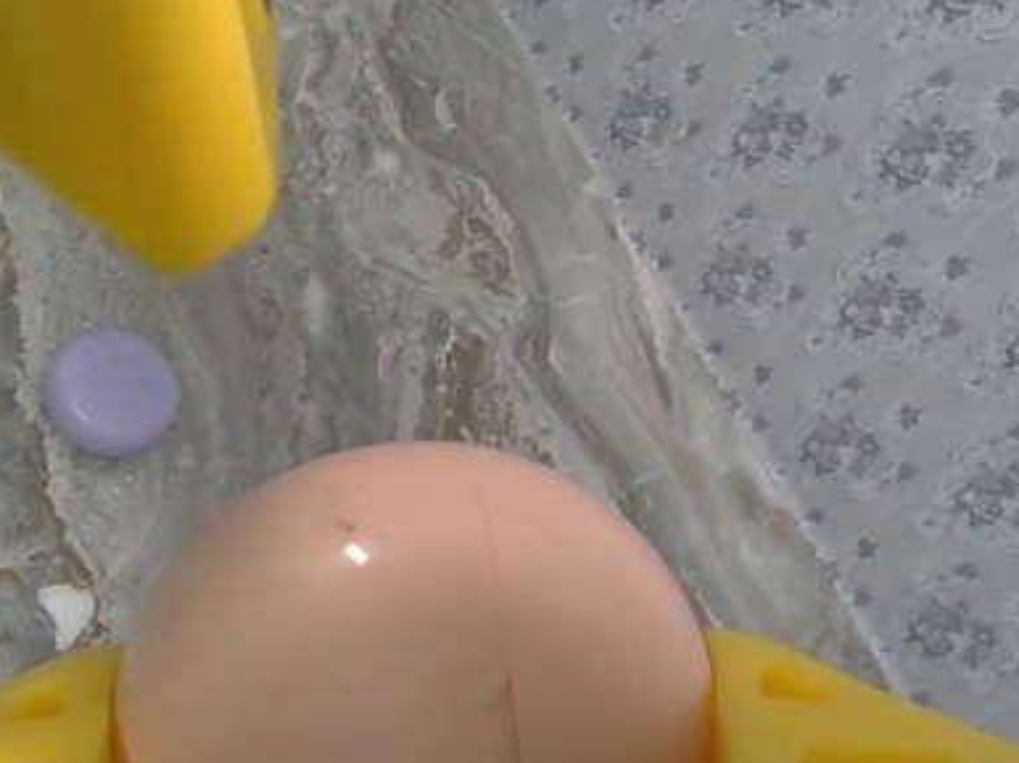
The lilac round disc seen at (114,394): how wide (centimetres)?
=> 4.7 centimetres
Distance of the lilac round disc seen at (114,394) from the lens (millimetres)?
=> 376 millimetres
